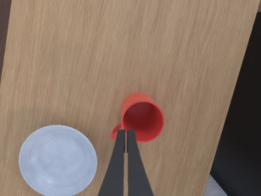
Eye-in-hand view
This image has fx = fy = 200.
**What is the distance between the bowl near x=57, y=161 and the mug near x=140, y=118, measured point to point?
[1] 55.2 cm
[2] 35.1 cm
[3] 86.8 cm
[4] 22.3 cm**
4

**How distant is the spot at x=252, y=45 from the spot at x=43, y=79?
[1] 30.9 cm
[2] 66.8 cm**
2

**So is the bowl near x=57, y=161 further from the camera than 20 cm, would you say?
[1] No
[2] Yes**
2

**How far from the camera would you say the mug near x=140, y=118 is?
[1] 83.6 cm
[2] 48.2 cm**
2

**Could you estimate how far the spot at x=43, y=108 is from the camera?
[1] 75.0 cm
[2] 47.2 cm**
2

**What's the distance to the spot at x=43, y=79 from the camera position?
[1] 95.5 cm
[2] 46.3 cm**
2

